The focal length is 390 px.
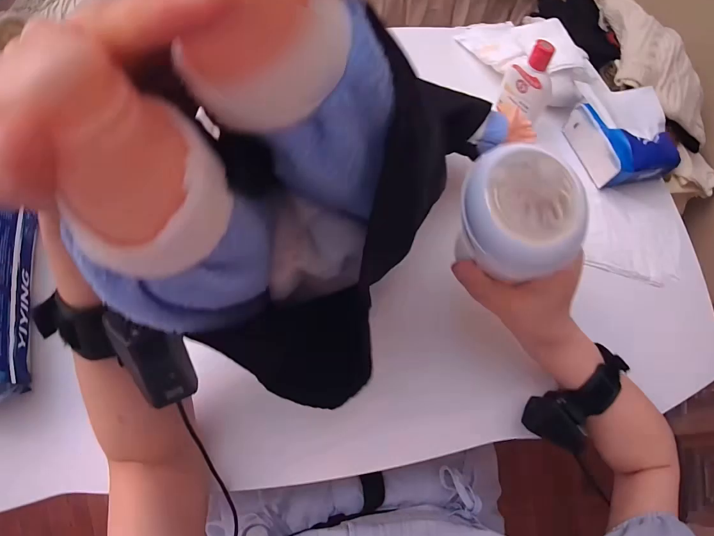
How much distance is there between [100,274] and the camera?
0.338 feet

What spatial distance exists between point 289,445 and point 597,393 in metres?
0.26

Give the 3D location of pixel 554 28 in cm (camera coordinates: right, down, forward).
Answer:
(28.9, -34.5, 43.2)

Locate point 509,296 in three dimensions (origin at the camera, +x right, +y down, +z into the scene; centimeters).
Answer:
(10.1, 1.8, 24.5)

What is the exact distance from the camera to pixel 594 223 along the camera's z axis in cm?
40.1

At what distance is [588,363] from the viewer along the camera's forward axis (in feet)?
0.88

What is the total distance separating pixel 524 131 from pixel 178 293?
0.36 m

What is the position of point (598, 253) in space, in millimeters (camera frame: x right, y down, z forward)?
(278, -20, 389)

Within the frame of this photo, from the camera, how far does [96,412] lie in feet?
0.65

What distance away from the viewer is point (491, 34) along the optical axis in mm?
483

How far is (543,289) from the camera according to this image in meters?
0.24

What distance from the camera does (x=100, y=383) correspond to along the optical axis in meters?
0.18

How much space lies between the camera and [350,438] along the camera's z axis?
29.5 centimetres

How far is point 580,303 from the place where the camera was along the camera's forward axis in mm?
381
